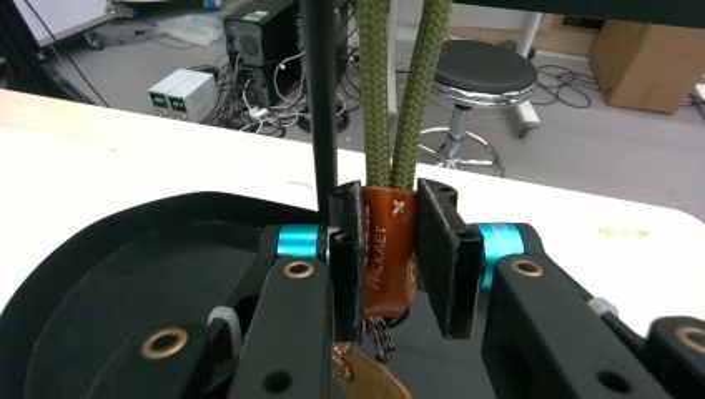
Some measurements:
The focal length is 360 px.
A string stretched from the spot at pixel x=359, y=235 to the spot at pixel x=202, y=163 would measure 0.293 meters.
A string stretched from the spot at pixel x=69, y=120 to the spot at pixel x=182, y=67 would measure 1.648 meters.
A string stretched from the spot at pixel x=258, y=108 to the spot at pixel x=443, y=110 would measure 0.791 meters.
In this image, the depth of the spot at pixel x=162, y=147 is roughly 0.349 meters.
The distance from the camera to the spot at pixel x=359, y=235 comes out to 0.077 meters.
